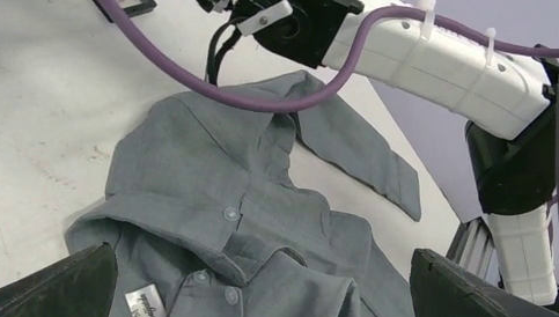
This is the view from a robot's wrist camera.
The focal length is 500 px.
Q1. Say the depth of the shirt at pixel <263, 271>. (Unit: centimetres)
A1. Maybe 35 centimetres.

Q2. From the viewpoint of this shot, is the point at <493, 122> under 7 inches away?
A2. No

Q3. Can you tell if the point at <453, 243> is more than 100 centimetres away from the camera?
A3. No

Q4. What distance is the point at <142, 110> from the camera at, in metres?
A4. Looks like 0.46 metres.

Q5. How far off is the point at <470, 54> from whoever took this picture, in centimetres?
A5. It's 38 centimetres away.

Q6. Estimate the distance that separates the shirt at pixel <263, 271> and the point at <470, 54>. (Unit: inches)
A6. Roughly 9 inches.

